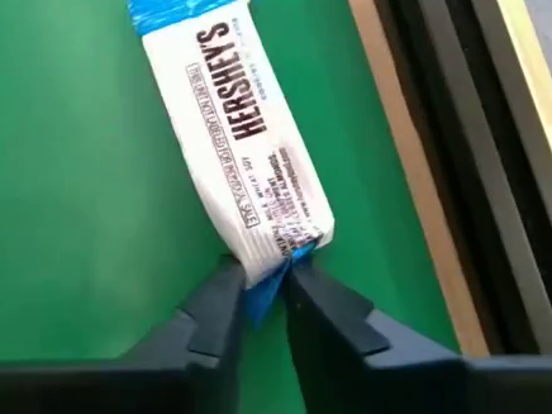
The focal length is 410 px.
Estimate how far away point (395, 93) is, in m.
0.107
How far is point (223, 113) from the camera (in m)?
0.097
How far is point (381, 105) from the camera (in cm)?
10.9
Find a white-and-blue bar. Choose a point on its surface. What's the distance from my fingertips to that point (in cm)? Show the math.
Where the fingertips would meet: at (268, 273), depth ≈ 10.9 cm
White-and-blue bar: at (237, 132), depth ≈ 9.6 cm
Forward = object depth - fingertip depth = 9.6 - 10.9 = -1.3 cm
Right of the fingertips ≈ -0.8 cm
Down from the fingertips ≈ -3.5 cm
Total distance = √(forward² + right² + down²) = √((-1.3)² + (-0.8)² + (-3.5)²) = 3.8 cm
